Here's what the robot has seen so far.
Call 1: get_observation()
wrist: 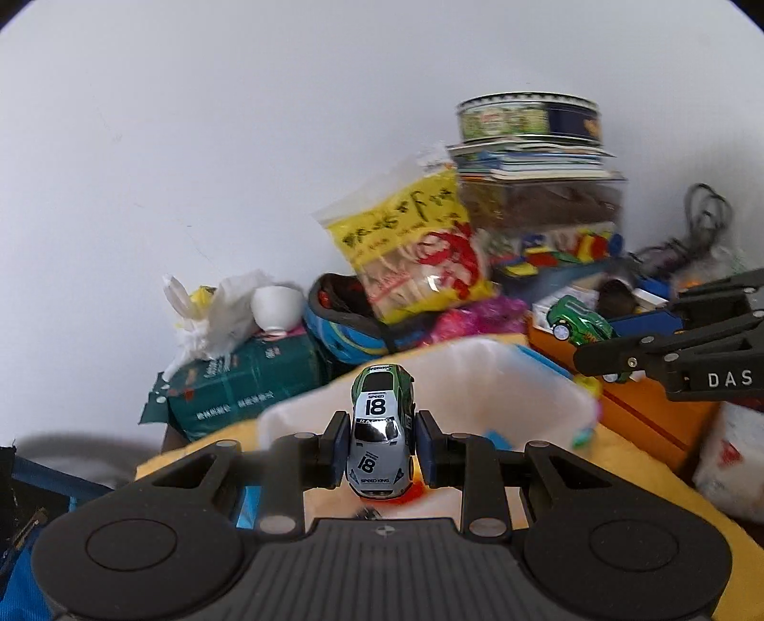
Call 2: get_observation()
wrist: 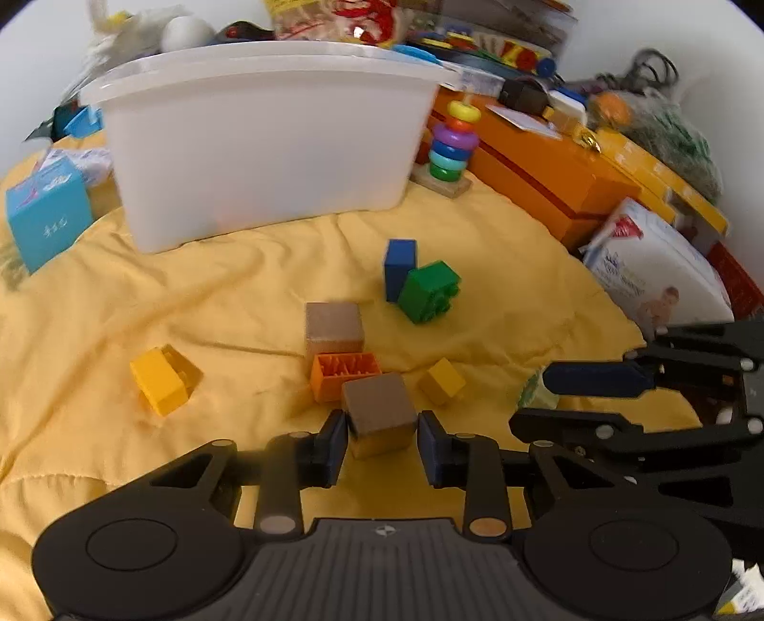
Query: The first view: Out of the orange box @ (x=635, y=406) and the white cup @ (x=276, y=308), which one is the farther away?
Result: Probably the white cup.
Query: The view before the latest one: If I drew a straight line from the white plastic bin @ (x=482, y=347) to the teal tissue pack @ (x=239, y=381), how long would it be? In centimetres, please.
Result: Around 35.9 cm.
